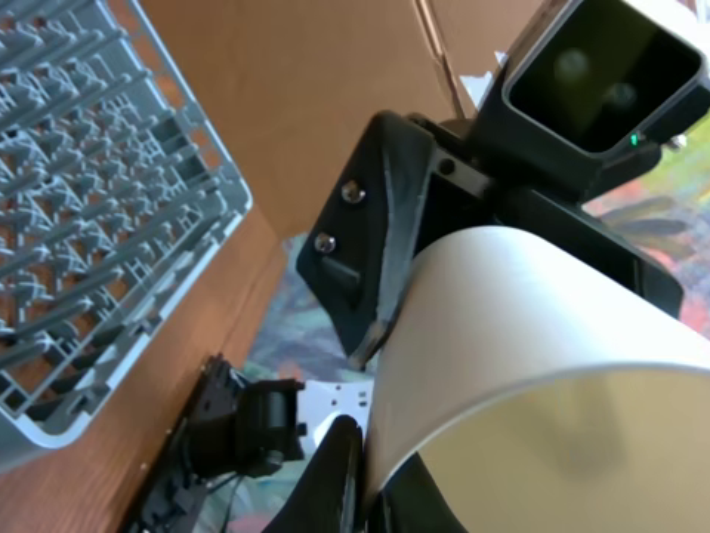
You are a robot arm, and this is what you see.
Between pixel (x=329, y=218) and pixel (x=416, y=33), which is further from where the shot was taken? Pixel (x=416, y=33)
Report the depth value at pixel (x=709, y=415). ~9.1 cm
What is the depth value of pixel (x=324, y=55)? ~84.3 cm
